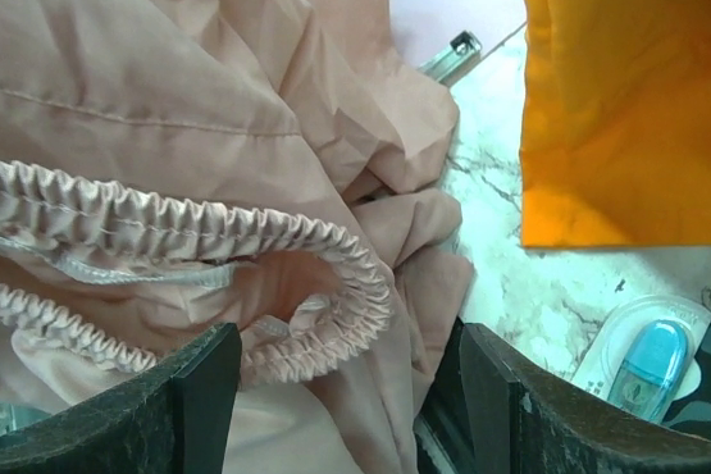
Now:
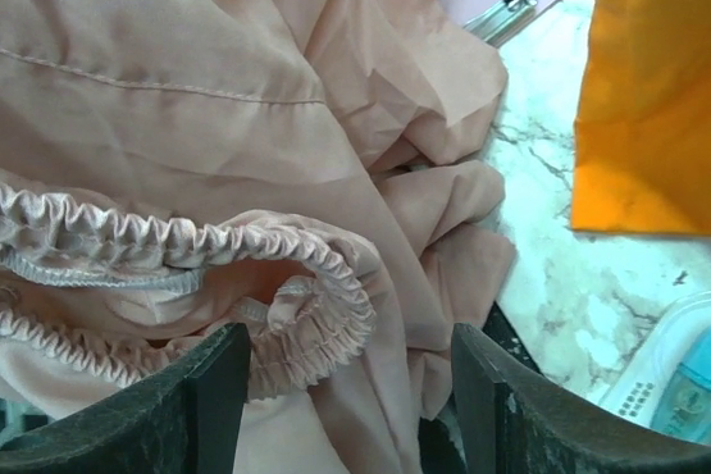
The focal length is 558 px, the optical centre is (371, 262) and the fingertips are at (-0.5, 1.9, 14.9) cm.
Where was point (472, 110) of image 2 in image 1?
[428, 143]
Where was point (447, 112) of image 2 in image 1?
[406, 145]
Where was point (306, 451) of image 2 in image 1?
[319, 447]
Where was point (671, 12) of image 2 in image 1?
[590, 54]
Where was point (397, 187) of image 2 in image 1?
[364, 214]
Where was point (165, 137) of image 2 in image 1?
[165, 167]
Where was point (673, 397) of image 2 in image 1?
[619, 391]
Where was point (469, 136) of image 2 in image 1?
[427, 167]
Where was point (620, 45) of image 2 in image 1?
[551, 83]
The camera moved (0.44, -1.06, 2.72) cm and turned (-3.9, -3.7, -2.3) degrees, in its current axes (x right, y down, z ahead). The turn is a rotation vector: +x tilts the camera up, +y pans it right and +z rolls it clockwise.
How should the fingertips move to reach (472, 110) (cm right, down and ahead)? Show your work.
In image 1: (428, 143)
Lens distortion: small
Without the rotation = (428, 143) rotated by (3.9, 3.7, 2.3) degrees = (472, 105)
Shift in y = 105 - 110 = -5 px, too small to triangulate
Depth: about 36.4 cm
Right of the camera = (x - centre x) * depth / focal length = (472 - 371) * 36.4 / 558 = 6.6 cm
Down from the camera = (y - centre y) * depth / focal length = (110 - 262) * 36.4 / 558 = -9.9 cm
Offset = (right, down, depth) - fingertips = (6.6, -9.9, 36.4) - (-0.5, 1.9, 14.9) = (7.1, -11.8, 21.5) cm
Would closing now pinch that exact spot? no
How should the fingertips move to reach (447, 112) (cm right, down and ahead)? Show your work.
In image 1: (406, 145)
Lens distortion: small
Without the rotation = (406, 145) rotated by (3.9, 3.7, 2.3) degrees = (449, 106)
Shift in y = 106 - 112 = -6 px, too small to triangulate
Depth: about 35.8 cm
Right of the camera = (x - centre x) * depth / focal length = (447 - 371) * 35.8 / 558 = 4.9 cm
Down from the camera = (y - centre y) * depth / focal length = (112 - 262) * 35.8 / 558 = -9.6 cm
Offset = (right, down, depth) - fingertips = (4.9, -9.6, 35.8) - (-0.5, 1.9, 14.9) = (5.4, -11.5, 20.9) cm
Would closing now pinch that exact spot? no
